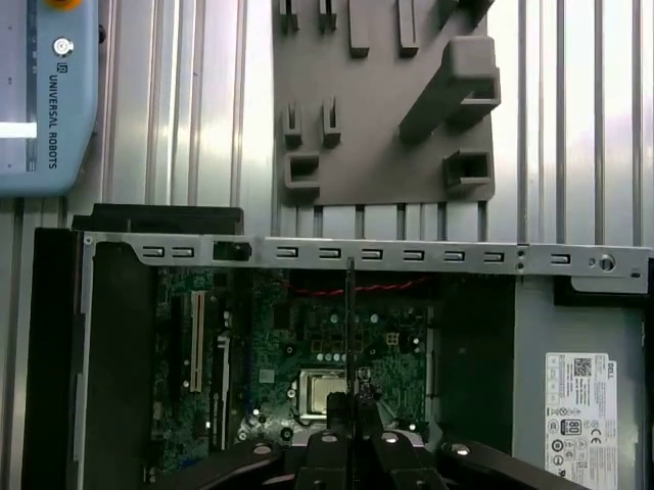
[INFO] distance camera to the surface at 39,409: 20.2 centimeters.
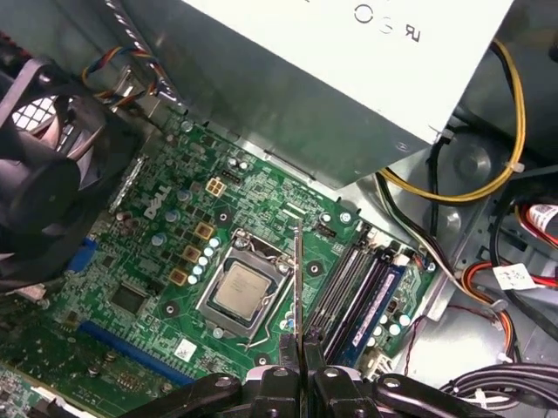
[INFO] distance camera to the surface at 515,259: 26.1 centimeters.
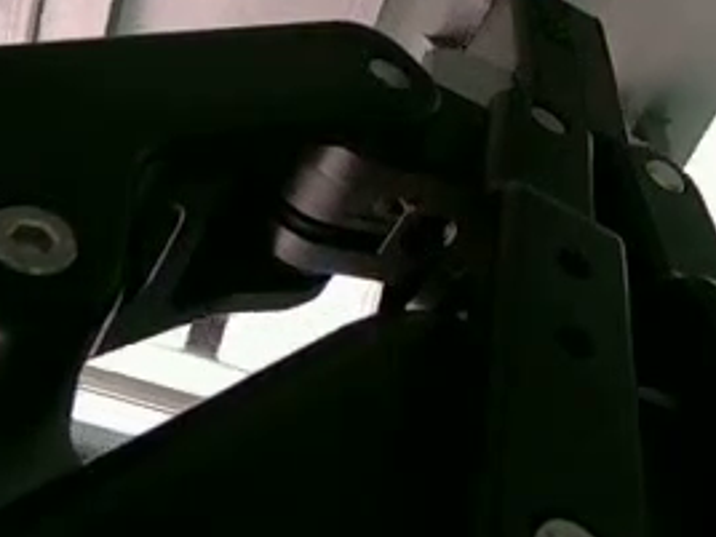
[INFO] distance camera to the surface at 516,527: 6.8 centimeters.
